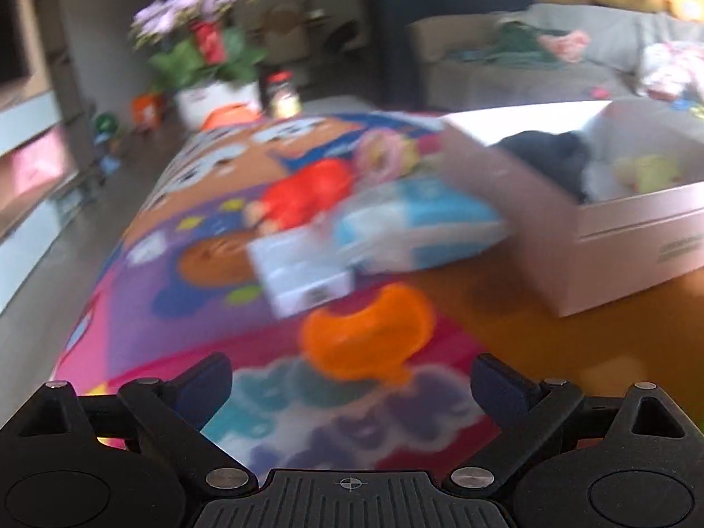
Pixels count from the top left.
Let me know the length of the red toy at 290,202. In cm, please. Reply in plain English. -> The real-world length of the red toy at 290,202 comes to approximately 9.1 centimeters.
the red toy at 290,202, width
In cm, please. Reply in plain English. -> The real width of the red toy at 290,202 is roughly 3.8 centimeters.
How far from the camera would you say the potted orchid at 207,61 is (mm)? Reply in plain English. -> The z-distance from the camera to the potted orchid at 207,61 is 1089 millimeters.
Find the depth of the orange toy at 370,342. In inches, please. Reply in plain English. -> Measured from the camera, the orange toy at 370,342 is 7.5 inches away.
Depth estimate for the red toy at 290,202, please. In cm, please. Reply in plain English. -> The red toy at 290,202 appears at a camera distance of 30.6 centimeters.
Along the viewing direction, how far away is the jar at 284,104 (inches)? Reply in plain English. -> From the lens, the jar at 284,104 is about 48.6 inches away.
